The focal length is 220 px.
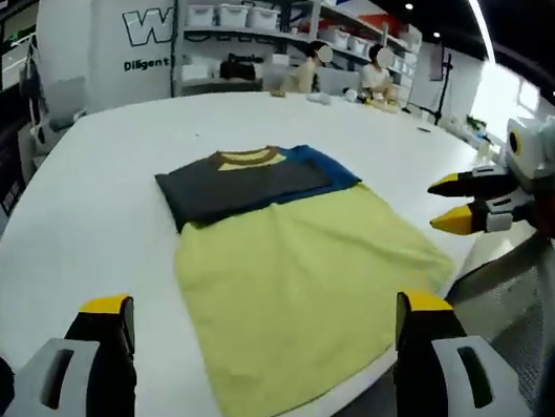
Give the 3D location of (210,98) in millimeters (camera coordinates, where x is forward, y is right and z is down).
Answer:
(902, -306, -505)

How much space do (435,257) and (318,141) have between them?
0.421m

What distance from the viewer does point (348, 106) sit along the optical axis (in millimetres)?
1142

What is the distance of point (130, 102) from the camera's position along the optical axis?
1899mm

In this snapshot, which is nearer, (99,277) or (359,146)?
(99,277)

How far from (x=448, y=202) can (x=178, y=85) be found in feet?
6.946

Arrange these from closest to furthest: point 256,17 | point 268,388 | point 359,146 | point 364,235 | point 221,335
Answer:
point 268,388, point 221,335, point 364,235, point 359,146, point 256,17

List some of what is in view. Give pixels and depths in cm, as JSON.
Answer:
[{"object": "yellow-green template sheet", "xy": [295, 284], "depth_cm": 23.4}, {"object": "broad white table", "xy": [85, 167], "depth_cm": 35.4}, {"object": "folded garment", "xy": [242, 179], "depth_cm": 37.4}]

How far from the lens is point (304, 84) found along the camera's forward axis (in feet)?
5.725

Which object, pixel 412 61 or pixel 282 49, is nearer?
pixel 282 49

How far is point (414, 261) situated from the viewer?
276 mm

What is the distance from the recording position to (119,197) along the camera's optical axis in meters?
0.297

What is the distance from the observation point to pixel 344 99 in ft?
4.454

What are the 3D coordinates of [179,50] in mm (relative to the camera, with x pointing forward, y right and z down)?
(1463, -850, -1382)

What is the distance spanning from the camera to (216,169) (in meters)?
0.394

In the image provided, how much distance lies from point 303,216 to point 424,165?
53.2 centimetres

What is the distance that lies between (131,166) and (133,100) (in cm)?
231.0

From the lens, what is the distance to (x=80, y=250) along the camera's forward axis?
204 mm
